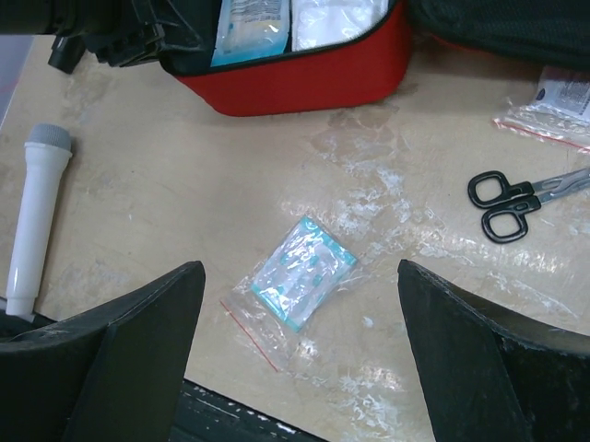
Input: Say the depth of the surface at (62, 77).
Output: 19.9 inches
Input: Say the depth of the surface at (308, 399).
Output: 12.7 inches
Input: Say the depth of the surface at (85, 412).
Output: 2.7 inches
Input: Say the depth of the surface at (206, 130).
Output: 16.2 inches
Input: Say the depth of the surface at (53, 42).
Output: 20.9 inches
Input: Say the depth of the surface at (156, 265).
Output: 15.7 inches
